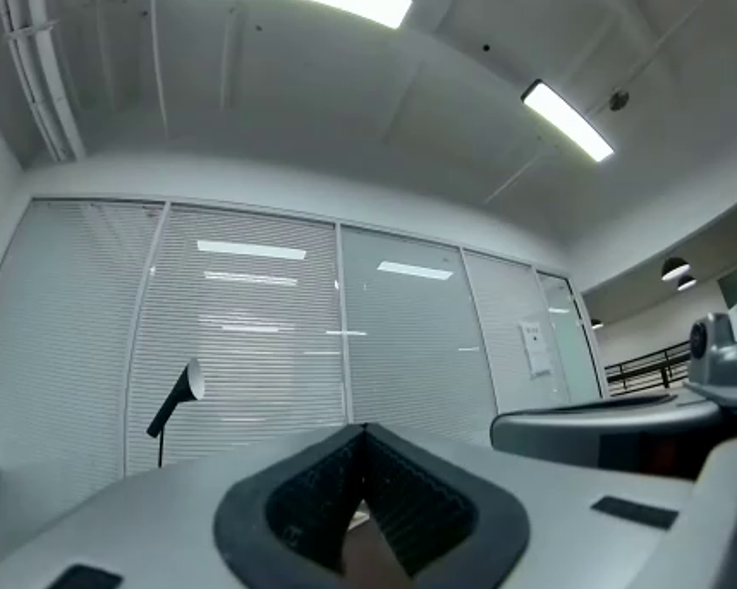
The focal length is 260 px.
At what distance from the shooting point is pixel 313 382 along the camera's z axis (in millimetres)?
1265

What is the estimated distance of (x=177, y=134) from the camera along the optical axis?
147.4 centimetres

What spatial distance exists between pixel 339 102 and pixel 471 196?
1659 millimetres

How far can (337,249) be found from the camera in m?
1.65

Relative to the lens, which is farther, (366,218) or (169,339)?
(366,218)

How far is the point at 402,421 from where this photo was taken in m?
1.36

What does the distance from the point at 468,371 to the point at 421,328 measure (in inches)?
18.11

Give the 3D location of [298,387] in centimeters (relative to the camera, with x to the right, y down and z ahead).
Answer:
(-35.1, 46.3, 122.2)

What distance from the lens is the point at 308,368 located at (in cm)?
128.2

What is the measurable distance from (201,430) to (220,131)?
6.660 ft

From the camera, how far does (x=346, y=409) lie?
126.1 cm

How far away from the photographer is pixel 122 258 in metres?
1.06

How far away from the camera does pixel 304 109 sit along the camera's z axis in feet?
6.75

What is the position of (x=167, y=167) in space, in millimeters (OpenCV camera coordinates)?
(-1310, -848, 1351)

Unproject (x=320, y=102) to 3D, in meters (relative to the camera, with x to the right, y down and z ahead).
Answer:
(-0.423, -1.740, 2.021)

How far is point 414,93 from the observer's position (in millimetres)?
2046

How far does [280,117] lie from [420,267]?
1771mm

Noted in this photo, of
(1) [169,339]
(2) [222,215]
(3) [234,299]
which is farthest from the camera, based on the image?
(2) [222,215]

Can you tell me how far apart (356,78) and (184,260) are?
2014 millimetres

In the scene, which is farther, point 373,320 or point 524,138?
point 524,138

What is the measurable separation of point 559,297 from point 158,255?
3.78 m

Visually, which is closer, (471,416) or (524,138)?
(471,416)

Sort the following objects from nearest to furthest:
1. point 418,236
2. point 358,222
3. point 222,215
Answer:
point 222,215
point 358,222
point 418,236
